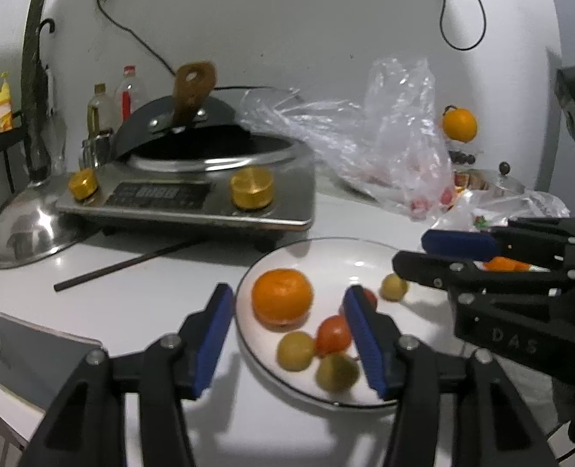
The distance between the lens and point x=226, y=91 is 59 centimeters.
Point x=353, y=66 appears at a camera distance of 57 centimeters.
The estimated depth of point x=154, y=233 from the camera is 31 centimeters.
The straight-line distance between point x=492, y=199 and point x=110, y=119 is 85 centimeters.
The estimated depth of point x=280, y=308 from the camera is 17 centimeters.
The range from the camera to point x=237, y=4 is 48 centimeters.
